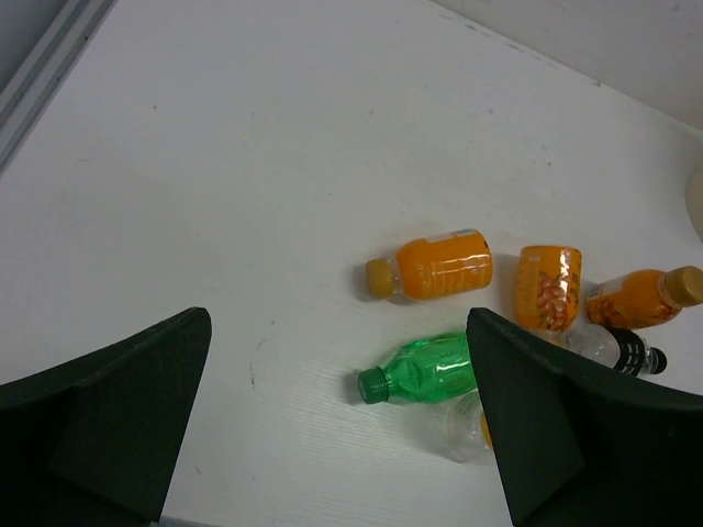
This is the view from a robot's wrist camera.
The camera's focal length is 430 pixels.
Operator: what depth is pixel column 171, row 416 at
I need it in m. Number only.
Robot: 0.120
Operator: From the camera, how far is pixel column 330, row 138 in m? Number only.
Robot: 0.487
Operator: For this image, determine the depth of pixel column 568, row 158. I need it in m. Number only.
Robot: 0.592
